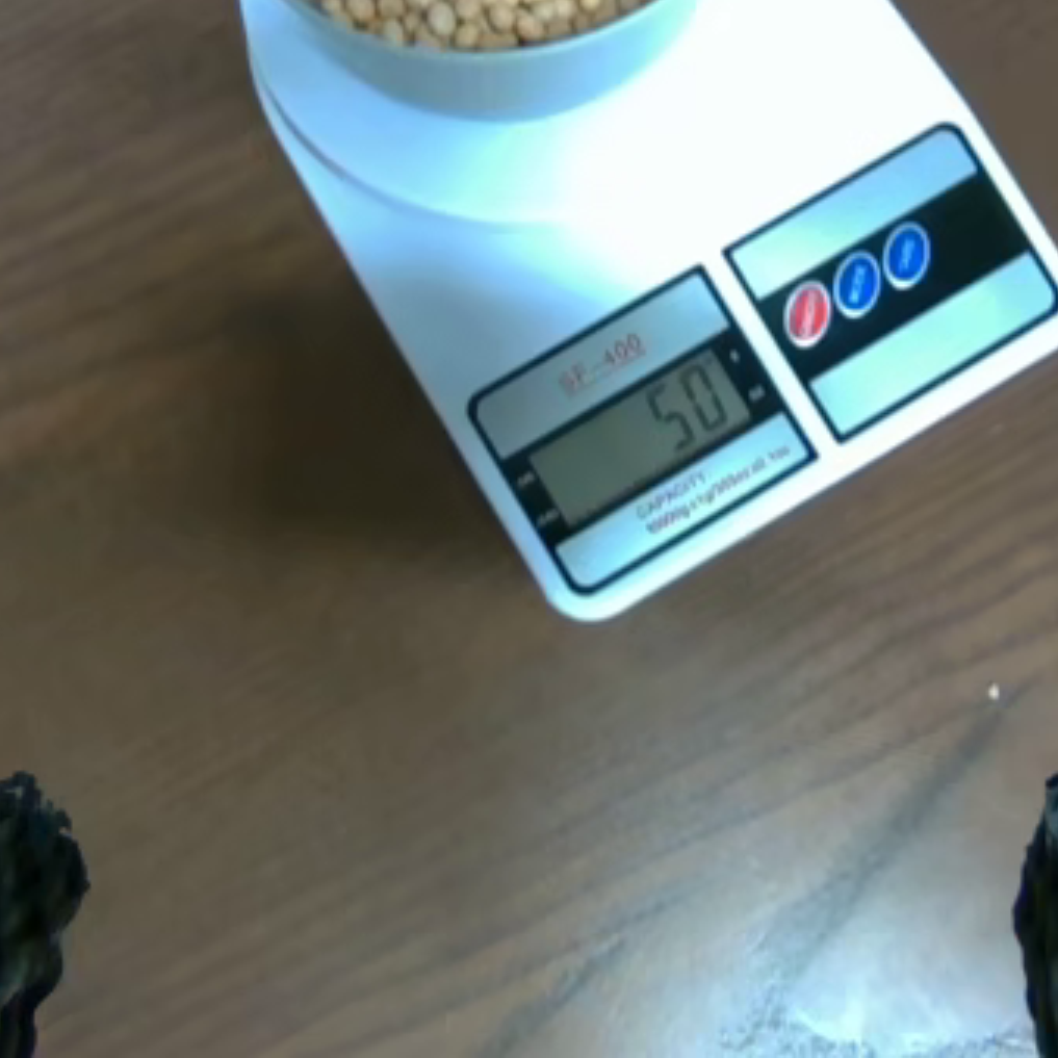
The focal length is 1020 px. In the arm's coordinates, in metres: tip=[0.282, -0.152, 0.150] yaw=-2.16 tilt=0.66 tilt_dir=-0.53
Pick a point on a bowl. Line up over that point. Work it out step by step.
Bowl: pixel (535, 79)
Spot straight below the gripper: (575, 765)
Gap right in the image ≈ -0.008 m
Gap up in the image ≈ 0.139 m
Image right, in the arm's axes = (cos(yaw), sin(yaw)) = (cos(-2.16), sin(-2.16)) = (-0.556, -0.831)
Image up, in the arm's axes = (-sin(yaw), cos(yaw)) = (0.831, -0.556)
Move = gap right · image right + gap up · image up = -0.008 · (-0.556, -0.831) + 0.139 · (0.831, -0.556) = (0.120, -0.071) m
Goal = tip + move = (0.282, -0.152) + (0.120, -0.071) = (0.402, -0.223) m
Distance to move = √(0.120² + (-0.071)²) = 0.139 m
Lined up before moving (within 0.02 m)? 0.139 ≥ 0.02, so no
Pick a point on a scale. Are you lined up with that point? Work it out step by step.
Scale: pixel (710, 276)
Spot straight below the gripper: (575, 765)
Gap right in the image ≈ 0.032 m
Gap up in the image ≈ 0.116 m
Image right, in the arm's axes = (cos(yaw), sin(yaw)) = (cos(-2.16), sin(-2.16)) = (-0.556, -0.831)
Image up, in the arm's axes = (-sin(yaw), cos(yaw)) = (0.831, -0.556)
Move = gap right · image right + gap up · image up = 0.032 · (-0.556, -0.831) + 0.116 · (0.831, -0.556) = (0.079, -0.091) m
Goal = tip + move = (0.282, -0.152) + (0.079, -0.091) = (0.361, -0.243) m
Distance to move = √(0.079² + (-0.091)²) = 0.121 m
Lined up (within 0.02 m)? 0.121 ≥ 0.02, so no
